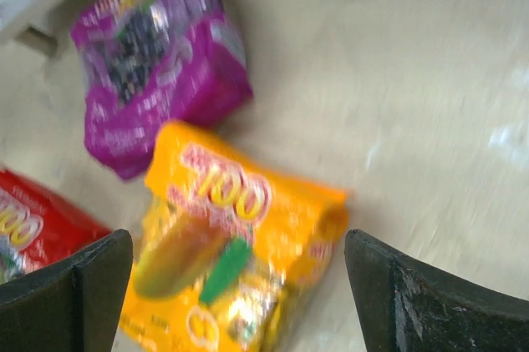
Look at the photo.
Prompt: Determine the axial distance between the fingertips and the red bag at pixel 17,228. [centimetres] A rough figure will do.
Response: 9 centimetres.

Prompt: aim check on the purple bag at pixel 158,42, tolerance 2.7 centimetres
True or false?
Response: False.

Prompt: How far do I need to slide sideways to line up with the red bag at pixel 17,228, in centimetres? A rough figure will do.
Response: 18 centimetres left.

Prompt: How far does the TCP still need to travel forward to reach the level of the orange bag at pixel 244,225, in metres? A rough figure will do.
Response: 0.04 metres.

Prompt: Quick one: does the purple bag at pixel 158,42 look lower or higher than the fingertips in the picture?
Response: Higher.

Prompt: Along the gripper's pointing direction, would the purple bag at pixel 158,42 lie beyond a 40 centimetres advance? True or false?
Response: False.

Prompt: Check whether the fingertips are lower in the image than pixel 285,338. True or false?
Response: False.

